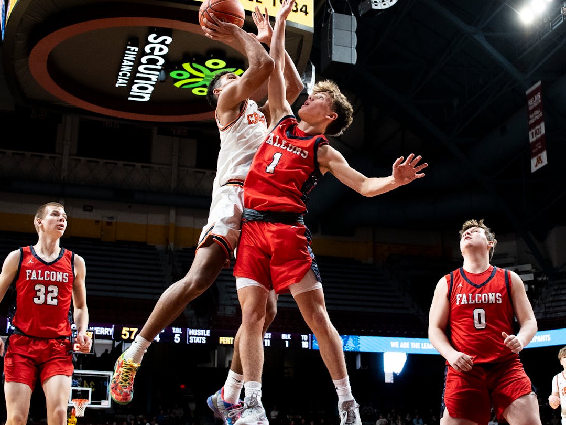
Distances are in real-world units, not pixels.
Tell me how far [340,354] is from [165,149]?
27634 mm

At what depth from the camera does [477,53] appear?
1085 inches

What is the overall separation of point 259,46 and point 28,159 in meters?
26.8

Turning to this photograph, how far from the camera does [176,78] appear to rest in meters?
14.9

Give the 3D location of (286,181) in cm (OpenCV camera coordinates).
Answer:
(3, -22, 557)

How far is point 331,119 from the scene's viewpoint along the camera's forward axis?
18.9 feet

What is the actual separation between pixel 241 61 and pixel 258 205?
380 inches

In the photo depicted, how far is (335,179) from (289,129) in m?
24.2

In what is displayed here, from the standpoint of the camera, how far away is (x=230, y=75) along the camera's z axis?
6268mm

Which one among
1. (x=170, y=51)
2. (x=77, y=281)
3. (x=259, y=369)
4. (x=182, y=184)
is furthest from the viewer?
(x=182, y=184)

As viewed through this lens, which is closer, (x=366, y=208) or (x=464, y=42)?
(x=464, y=42)

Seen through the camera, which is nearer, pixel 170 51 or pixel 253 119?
pixel 253 119

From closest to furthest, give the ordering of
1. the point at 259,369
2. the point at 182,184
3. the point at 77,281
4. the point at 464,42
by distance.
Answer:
the point at 259,369 → the point at 77,281 → the point at 464,42 → the point at 182,184

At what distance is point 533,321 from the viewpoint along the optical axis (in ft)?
19.0

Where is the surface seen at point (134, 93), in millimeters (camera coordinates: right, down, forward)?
(-2971, -2395, 15414)

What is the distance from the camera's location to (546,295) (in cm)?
3028

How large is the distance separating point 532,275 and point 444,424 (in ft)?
86.1

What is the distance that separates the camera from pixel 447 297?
611 centimetres

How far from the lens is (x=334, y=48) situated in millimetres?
17161

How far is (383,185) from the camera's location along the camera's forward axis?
5.26 m

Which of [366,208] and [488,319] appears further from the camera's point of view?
[366,208]

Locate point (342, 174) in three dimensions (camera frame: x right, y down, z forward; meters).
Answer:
(0.43, -0.27, 5.46)

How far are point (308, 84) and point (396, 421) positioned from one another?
16879 mm
